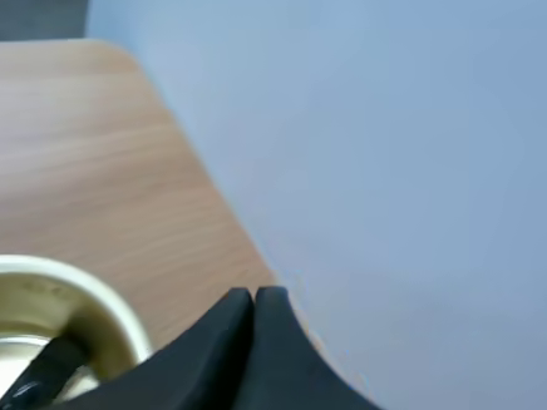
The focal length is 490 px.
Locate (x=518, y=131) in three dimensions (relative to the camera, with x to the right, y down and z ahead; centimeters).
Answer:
(11.9, -3.6, 22.5)

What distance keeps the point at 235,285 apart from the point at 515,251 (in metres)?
0.26

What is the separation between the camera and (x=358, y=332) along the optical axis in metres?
0.37

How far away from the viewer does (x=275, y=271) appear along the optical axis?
0.43 metres

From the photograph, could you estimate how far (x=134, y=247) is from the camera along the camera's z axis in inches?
17.03

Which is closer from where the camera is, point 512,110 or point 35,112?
point 512,110

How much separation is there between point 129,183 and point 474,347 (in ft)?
1.10

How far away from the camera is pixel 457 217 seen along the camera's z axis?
0.877ft

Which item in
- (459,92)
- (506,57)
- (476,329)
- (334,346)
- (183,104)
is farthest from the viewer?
(183,104)

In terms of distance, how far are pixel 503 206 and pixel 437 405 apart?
0.513 ft

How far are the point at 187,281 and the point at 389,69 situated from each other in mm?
254

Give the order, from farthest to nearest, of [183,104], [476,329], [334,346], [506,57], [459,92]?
[183,104], [334,346], [476,329], [459,92], [506,57]

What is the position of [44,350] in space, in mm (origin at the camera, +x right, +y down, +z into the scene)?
(-141, 90, 318)

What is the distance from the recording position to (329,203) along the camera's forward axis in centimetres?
34.9

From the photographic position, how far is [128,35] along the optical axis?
1.765 feet

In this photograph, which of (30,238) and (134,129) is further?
(134,129)

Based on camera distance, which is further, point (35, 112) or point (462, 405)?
point (35, 112)

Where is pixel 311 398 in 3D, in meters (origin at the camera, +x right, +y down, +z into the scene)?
(0.005, 0.026, 0.066)

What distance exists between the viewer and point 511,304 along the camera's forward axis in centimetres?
25.6

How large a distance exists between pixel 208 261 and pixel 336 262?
13.6 cm

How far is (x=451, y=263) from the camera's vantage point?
280 mm

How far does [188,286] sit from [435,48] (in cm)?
28.2

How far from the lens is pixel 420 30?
0.819 feet
